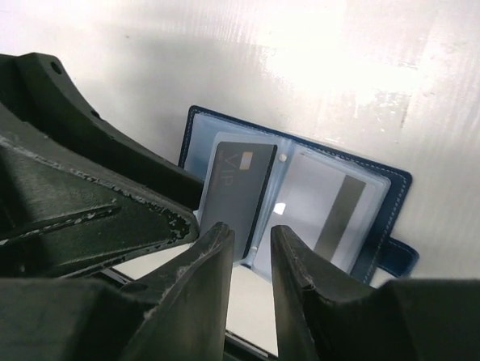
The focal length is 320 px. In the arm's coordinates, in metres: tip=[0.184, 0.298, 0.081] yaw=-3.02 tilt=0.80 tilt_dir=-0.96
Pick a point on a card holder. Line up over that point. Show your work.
Card holder: pixel (380, 186)
Spot straight below the gripper: (292, 206)
Error right in the picture: about 0.051 m
Error up in the picture: about 0.016 m
Picture right, in the arm's axes = (cos(yaw), sin(yaw)) = (cos(-3.02), sin(-3.02)) = (-0.993, -0.121)
Picture up, in the arm's axes = (-sin(yaw), cos(yaw)) = (0.121, -0.993)
Move = error right * picture right + error up * picture up = 0.051 * (-0.993, -0.121) + 0.016 * (0.121, -0.993) = (-0.049, -0.022) m
New position = tip + move = (0.184, 0.298) + (-0.049, -0.022) = (0.135, 0.276) m
Distance to move = sqrt((-0.049)^2 + (-0.022)^2) = 0.054 m
Lined up already (within 0.02 m)? 0.054 >= 0.02, so no
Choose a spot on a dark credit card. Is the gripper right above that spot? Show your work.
Dark credit card: pixel (241, 167)
Spot straight below the gripper: (292, 206)
Error right in the picture: about -0.025 m
Error up in the picture: about 0.024 m
Picture right, in the arm's axes = (cos(yaw), sin(yaw)) = (cos(-3.02), sin(-3.02)) = (-0.993, -0.121)
Picture up, in the arm's axes = (-sin(yaw), cos(yaw)) = (0.121, -0.993)
Move = error right * picture right + error up * picture up = -0.025 * (-0.993, -0.121) + 0.024 * (0.121, -0.993) = (0.028, -0.021) m
New position = tip + move = (0.184, 0.298) + (0.028, -0.021) = (0.212, 0.277) m
Distance to move = sqrt(0.028^2 + (-0.021)^2) = 0.035 m
Lined up (within 0.02 m)? 0.035 >= 0.02, so no
